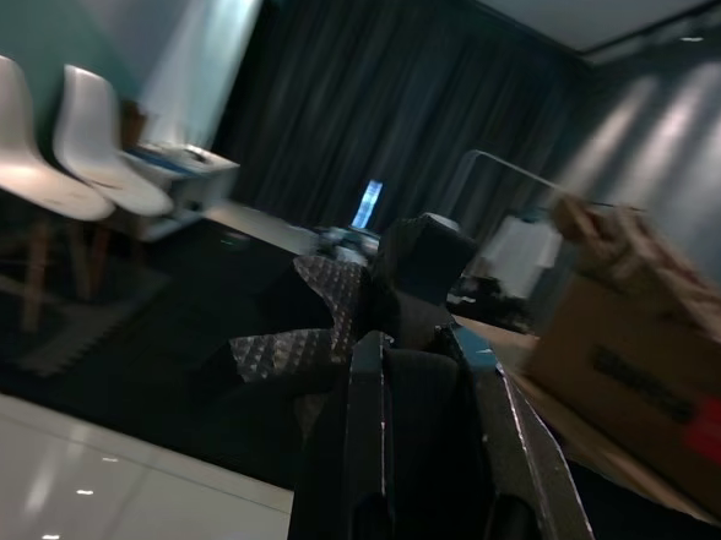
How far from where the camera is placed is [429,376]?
0.285 feet

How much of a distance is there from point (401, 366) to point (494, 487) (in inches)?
1.04

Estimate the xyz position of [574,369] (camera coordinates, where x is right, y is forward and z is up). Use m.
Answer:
(0.351, 0.818, -0.163)

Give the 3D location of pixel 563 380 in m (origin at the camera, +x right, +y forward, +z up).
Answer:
(0.340, 0.837, -0.186)

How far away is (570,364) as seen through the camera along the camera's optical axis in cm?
82.7

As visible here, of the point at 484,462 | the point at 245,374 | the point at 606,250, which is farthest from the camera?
the point at 606,250

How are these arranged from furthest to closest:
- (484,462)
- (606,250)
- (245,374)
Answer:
(606,250), (245,374), (484,462)

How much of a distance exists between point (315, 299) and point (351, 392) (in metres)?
0.052

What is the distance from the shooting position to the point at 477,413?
0.077 meters

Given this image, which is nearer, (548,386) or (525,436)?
(525,436)

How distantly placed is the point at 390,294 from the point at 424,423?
51mm

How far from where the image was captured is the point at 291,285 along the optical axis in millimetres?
132

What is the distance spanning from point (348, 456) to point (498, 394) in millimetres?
27

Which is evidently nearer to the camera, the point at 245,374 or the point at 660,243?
the point at 245,374

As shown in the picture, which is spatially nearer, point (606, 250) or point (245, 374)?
point (245, 374)

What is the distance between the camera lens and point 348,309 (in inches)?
5.07

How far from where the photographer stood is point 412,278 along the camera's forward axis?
0.141 m

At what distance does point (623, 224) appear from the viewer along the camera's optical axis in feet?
2.697

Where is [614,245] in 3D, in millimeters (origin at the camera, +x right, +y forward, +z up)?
(413, 811, 40)

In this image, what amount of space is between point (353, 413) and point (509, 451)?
0.075 ft

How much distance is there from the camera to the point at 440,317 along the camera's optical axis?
0.130 m

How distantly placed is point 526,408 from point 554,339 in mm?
861

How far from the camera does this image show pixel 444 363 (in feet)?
0.293
